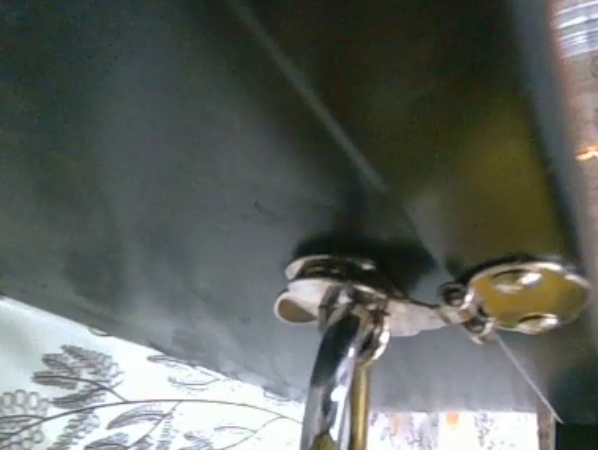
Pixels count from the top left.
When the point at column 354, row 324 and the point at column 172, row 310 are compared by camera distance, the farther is the point at column 172, row 310.
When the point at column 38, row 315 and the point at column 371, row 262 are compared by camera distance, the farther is the point at column 38, row 315.
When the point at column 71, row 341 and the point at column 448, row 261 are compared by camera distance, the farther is the point at column 71, row 341.
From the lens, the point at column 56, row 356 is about 4.1 in away.
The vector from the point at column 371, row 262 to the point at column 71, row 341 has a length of 2.5 in.
